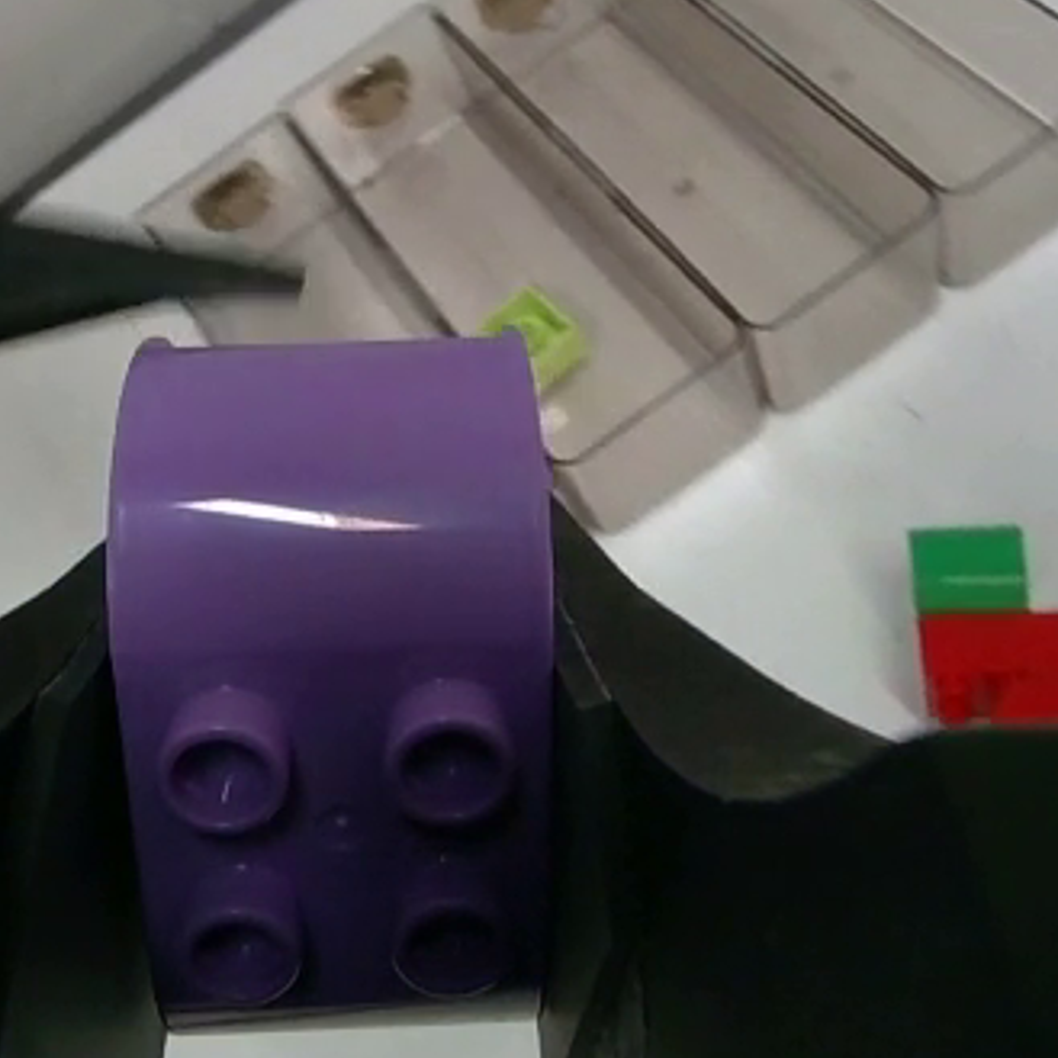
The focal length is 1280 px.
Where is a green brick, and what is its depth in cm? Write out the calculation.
Pixel: (966, 570)
Edges: (915, 571), (1024, 567)
Apparent size = √((1024 - 915)² + (571 - 567)²) = 109 px
Physical size ≈ 3.0 cm
Depth = focal length × physical size / apparent size = 1280 × 3.0 / 109 = 35.2 cm
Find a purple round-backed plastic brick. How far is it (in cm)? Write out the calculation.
Pixel: (329, 596)
Edges: (326, 348), (338, 1008)
Apparent size = √((338 - 326)² + (1008 - 348)²) = 660 px
Physical size ≈ 5.3 cm
Depth = focal length × physical size / apparent size = 1280 × 5.3 / 660 = 10.3 cm
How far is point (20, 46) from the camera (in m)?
0.727
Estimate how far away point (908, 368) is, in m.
0.454
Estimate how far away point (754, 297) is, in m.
0.492
